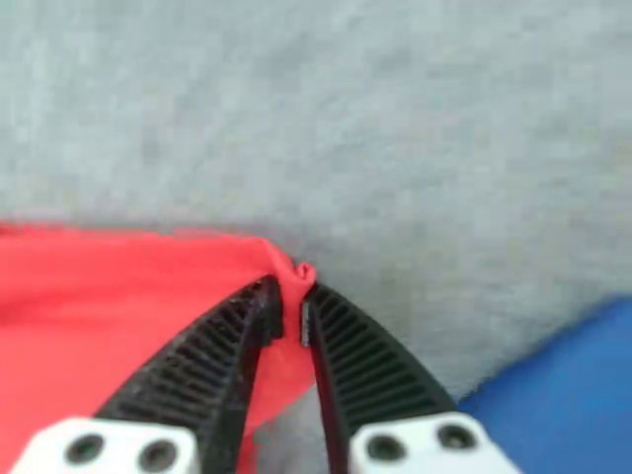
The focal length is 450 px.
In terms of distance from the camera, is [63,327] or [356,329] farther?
[63,327]

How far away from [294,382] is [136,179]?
0.074 m

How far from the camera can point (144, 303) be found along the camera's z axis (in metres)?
0.129

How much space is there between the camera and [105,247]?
4.76 inches

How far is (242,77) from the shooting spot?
0.111 meters

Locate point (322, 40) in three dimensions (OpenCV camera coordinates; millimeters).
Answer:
(3, -46, 108)

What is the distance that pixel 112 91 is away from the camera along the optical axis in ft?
0.366

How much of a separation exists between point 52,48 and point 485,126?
0.108 metres

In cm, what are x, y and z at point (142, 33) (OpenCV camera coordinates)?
(-4.0, -4.7, 10.7)

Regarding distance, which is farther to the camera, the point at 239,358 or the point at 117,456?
the point at 239,358

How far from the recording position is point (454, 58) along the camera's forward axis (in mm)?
110

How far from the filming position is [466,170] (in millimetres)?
120

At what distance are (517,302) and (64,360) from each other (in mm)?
135

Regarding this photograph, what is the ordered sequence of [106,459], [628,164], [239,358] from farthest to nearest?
[628,164]
[239,358]
[106,459]

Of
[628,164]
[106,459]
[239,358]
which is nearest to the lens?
[106,459]

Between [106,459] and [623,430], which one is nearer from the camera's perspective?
[106,459]

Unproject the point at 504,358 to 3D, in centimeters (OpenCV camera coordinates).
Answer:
(6.1, 4.0, 14.3)

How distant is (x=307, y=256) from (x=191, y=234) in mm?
33

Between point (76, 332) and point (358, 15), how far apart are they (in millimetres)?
115

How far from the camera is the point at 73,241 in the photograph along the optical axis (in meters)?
0.121

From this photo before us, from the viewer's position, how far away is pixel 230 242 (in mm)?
123

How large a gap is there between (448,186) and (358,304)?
4.3 cm

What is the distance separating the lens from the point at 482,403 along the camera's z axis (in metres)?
0.139
